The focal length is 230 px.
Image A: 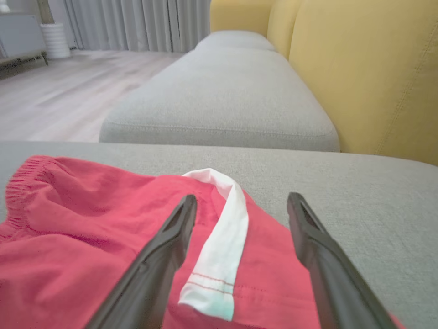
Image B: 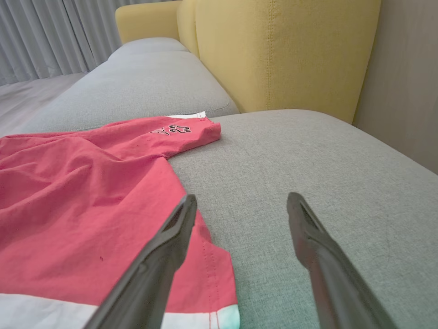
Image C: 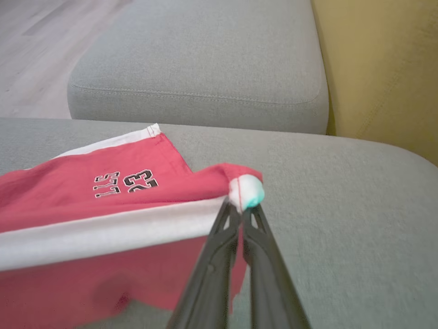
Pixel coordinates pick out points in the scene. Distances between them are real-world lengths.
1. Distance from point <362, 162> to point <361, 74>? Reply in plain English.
Just about 204 millimetres.
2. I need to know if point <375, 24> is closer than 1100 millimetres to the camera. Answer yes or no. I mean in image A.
yes
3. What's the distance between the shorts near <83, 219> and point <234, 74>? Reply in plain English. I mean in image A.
About 645 millimetres, straight-line.
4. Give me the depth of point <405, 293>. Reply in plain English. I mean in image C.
181 millimetres from the camera.
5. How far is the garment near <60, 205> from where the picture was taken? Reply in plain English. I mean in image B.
It's about 209 millimetres away.
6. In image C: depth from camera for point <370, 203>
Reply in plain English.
Its depth is about 243 millimetres.
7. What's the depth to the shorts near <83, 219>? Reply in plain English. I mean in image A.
About 161 millimetres.
